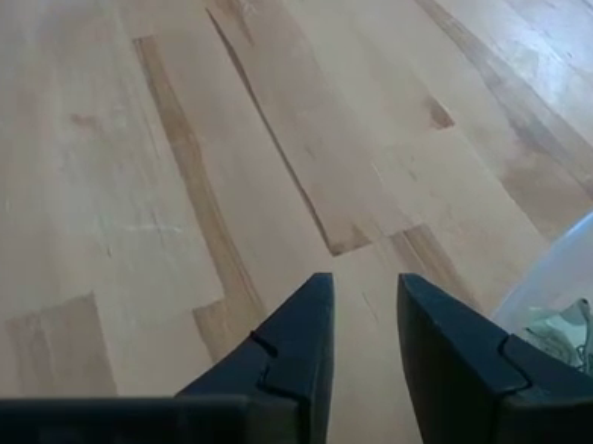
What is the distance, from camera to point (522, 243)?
0.201 metres

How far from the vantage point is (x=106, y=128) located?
8.93 inches

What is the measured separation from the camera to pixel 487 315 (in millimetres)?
183

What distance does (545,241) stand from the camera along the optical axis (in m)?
0.202

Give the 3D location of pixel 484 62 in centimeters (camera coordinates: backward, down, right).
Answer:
(-26.3, -8.7, 10.3)

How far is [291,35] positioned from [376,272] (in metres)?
0.146

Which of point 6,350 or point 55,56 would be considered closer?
point 6,350

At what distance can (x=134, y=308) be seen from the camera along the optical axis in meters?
0.181

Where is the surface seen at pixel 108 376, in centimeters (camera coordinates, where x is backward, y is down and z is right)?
(-16.8, 5.1, -6.2)

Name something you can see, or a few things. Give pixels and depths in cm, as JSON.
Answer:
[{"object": "counter", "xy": [76, 128], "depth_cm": 22.6}]

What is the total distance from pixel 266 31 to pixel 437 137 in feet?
0.363

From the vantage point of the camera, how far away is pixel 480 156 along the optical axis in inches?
8.92

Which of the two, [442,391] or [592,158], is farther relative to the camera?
[592,158]

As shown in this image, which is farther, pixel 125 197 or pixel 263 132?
pixel 263 132

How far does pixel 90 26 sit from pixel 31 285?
5.85 inches

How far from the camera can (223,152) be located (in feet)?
0.728

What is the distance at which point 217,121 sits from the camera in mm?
231

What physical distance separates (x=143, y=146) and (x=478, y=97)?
0.165 metres
